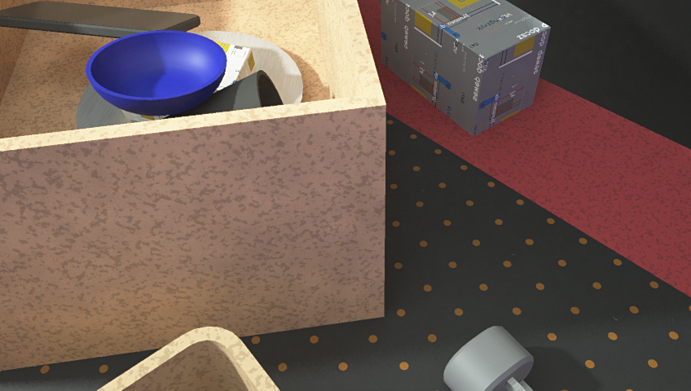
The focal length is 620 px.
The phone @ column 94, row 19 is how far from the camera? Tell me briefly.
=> 47.6 centimetres from the camera.
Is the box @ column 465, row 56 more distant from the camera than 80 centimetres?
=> no
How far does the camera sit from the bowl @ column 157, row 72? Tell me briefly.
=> That's 43.2 centimetres.
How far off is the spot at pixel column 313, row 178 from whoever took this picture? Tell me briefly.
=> Around 28.4 centimetres.
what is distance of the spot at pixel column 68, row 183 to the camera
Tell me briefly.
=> Estimated at 26.6 centimetres.
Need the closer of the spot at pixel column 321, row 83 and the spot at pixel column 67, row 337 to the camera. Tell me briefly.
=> The spot at pixel column 67, row 337 is closer.
